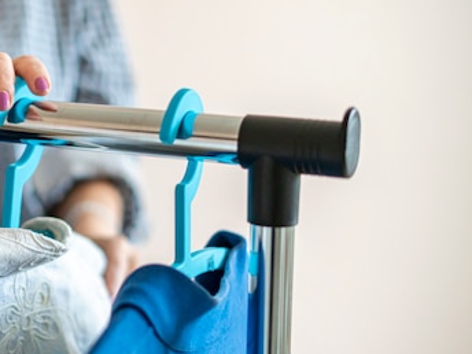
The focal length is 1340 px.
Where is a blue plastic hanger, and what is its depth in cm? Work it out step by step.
Position in the image: (188, 187)
Opposite edges: (179, 91), (196, 275)
Apparent span = √((196 − 179)² + (275 − 91)²) = 185 px
True span ≈ 10.5 cm
Depth = focal length × true span ÷ apparent span = 1340 × 10.5 ÷ 185 = 76.1 cm
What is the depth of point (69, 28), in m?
1.284
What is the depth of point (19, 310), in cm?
80.1
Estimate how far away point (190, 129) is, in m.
0.756
